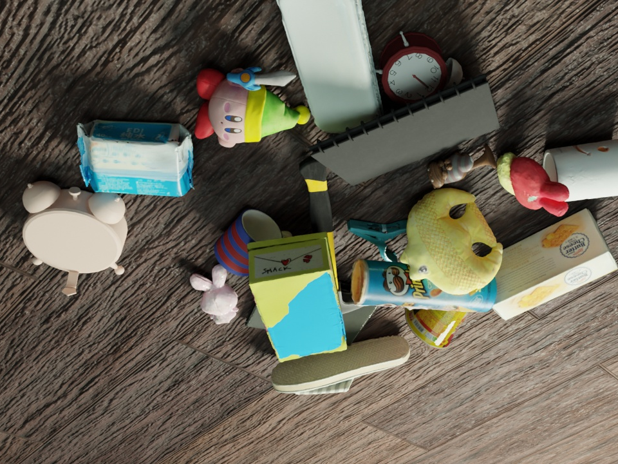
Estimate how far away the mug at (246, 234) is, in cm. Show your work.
Opposite edges: (222, 267), (271, 218)
Physical size ≈ 10.8 cm
Size in pixels = sqrt((271 - 222)^2 + (267 - 218)^2) = 69 px
Focal length ≈ 590 px
Distance = focal length * physical size / size in pixels = 590 * 10.8 / 69 = 92.3 cm
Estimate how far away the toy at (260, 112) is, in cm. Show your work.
Opposite edges: (197, 114), (311, 114)
Physical size ≈ 14.5 cm
Size in pixels = 311 - 197 = 114 px
Distance = focal length * physical size / size in pixels = 590 * 14.5 / 114 = 75.0 cm
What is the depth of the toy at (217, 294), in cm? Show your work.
Opposite edges: (211, 269), (233, 319)
Physical size ≈ 9.2 cm
Size in pixels = sqrt((233 - 211)^2 + (319 - 269)^2) = 55 px
Distance = focal length * physical size / size in pixels = 590 * 9.2 / 55 = 98.7 cm
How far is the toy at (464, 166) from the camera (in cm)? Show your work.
Opposite edges: (428, 177), (493, 154)
Physical size ≈ 10.1 cm
Size in pixels = sqrt((493 - 428)^2 + (177 - 154)^2) = 69 px
Distance = focal length * physical size / size in pixels = 590 * 10.1 / 69 = 86.4 cm
